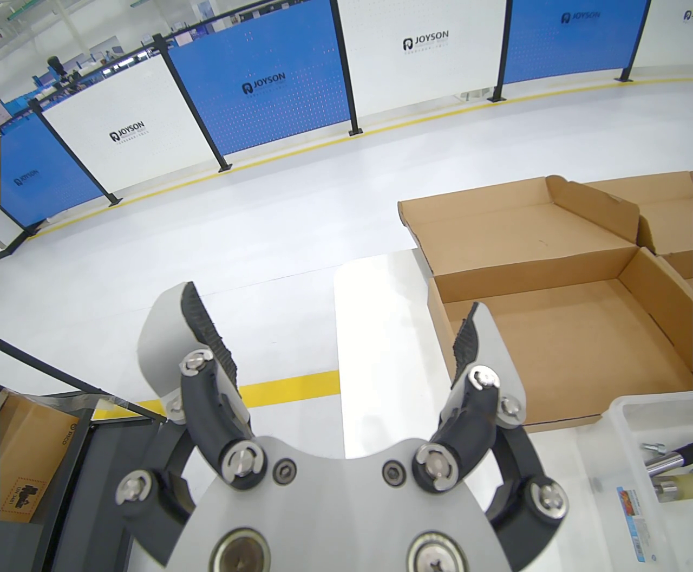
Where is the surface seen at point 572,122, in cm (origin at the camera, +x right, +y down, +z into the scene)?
(195.3, -140.6, 197.4)

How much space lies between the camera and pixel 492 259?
0.388m

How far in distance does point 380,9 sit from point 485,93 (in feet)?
4.303

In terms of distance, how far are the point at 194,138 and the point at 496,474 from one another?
3.260 m

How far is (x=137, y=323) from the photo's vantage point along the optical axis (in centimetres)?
142.3

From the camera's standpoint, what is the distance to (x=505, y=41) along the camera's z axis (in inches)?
84.86

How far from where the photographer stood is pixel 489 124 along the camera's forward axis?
220.9 centimetres

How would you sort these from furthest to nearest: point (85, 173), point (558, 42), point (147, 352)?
point (85, 173) > point (558, 42) > point (147, 352)

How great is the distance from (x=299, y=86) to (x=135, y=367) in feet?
8.843

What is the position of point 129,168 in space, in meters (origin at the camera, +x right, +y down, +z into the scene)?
(-2.150, -1.280, 2.550)

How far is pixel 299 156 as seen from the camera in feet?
8.426

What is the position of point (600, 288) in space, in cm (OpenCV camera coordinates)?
(41.9, -0.5, 38.7)

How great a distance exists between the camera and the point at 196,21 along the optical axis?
2.012 m

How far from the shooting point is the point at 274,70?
228.5 centimetres

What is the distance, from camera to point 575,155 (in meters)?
1.669

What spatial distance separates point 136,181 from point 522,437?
141.72 inches

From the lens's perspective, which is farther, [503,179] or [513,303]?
[503,179]

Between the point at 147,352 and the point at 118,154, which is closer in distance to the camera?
the point at 147,352

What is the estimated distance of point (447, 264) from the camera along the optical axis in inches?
15.64

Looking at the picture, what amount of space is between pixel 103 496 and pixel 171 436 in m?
0.949

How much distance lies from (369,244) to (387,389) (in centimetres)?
123.4

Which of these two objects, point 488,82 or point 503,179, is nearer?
point 503,179

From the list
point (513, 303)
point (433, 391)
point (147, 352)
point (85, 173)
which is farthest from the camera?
point (85, 173)
